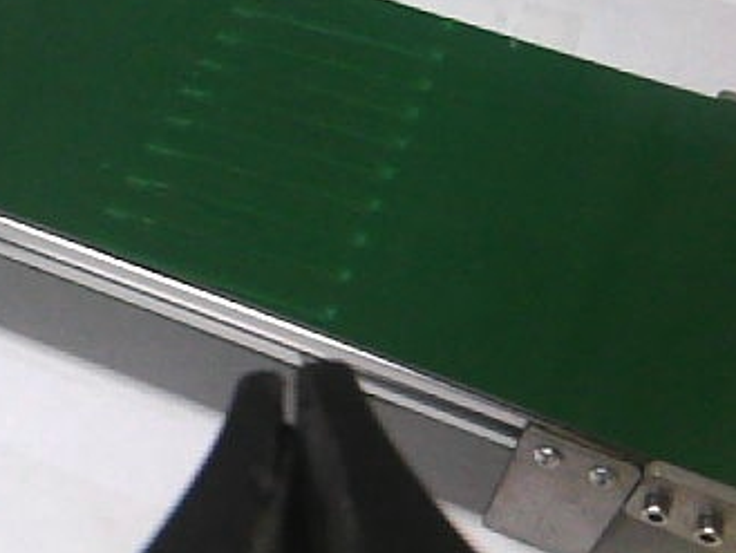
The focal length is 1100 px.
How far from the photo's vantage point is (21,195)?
0.343 metres

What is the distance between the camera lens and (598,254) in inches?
14.04

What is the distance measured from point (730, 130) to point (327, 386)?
1.038ft

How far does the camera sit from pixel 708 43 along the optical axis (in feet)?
1.707

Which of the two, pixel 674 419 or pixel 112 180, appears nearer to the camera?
pixel 674 419

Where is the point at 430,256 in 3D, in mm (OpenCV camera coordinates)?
(20, -6, 349)

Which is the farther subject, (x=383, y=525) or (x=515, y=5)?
(x=515, y=5)

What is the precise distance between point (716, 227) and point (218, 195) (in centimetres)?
16.2

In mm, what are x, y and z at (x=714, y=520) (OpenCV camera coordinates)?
(94, 65, 320)

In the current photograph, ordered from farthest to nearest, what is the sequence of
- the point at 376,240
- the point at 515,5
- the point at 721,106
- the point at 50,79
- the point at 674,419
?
the point at 515,5
the point at 721,106
the point at 50,79
the point at 376,240
the point at 674,419

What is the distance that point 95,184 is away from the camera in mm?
349

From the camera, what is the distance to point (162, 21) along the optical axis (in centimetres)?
39.3

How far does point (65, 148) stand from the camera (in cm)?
35.6

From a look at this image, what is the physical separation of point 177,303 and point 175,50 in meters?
0.103

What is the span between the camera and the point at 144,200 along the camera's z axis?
348 millimetres

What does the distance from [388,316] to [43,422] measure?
130mm

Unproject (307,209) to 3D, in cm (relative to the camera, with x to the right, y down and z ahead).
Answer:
(-1.9, -2.1, 35.4)

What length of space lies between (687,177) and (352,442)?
1.001 feet

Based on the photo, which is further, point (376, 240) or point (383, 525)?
point (376, 240)

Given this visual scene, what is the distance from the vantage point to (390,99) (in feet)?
1.261

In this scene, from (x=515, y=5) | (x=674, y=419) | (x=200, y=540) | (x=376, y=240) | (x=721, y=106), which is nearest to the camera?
(x=200, y=540)

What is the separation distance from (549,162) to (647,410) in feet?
0.302

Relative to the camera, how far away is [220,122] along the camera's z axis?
0.370 meters
